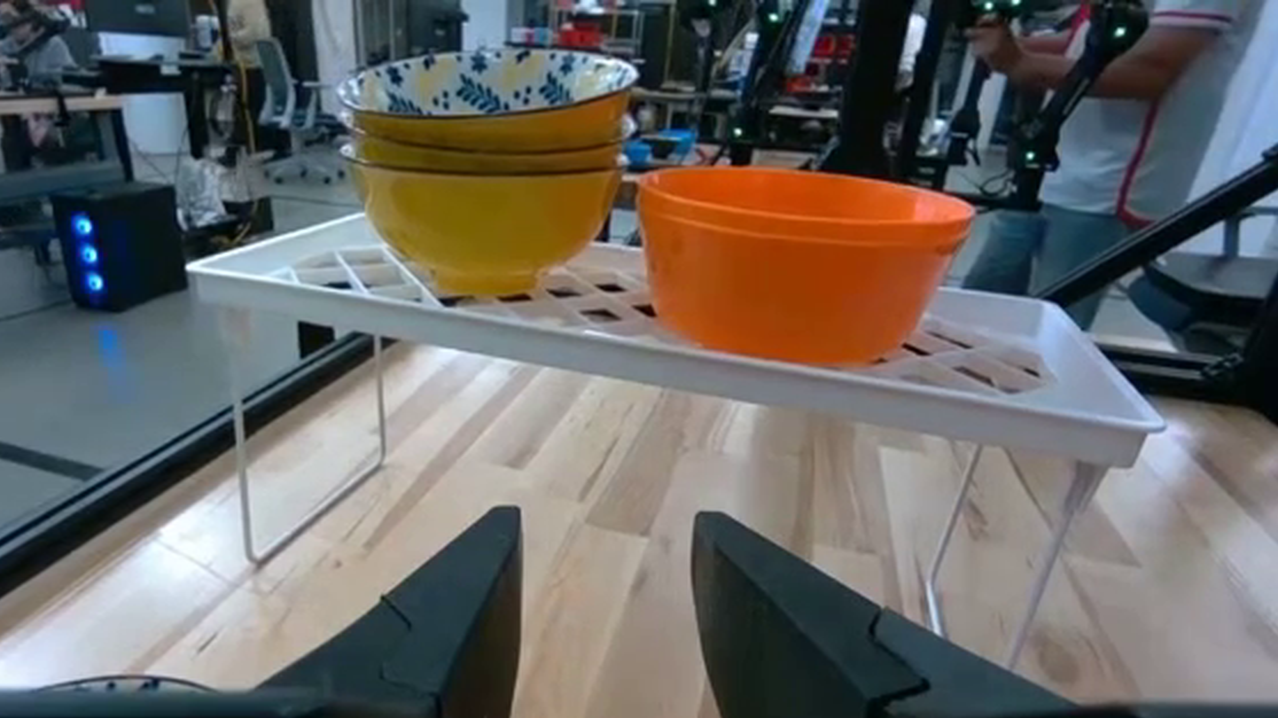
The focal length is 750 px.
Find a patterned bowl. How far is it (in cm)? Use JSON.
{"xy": [540, 115], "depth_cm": 26.2}
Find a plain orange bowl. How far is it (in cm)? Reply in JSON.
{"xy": [769, 297], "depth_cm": 24.1}
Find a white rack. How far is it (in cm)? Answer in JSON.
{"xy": [1010, 352], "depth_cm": 29.1}
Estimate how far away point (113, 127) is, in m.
3.456
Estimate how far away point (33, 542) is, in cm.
36.9
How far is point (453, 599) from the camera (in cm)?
7.4
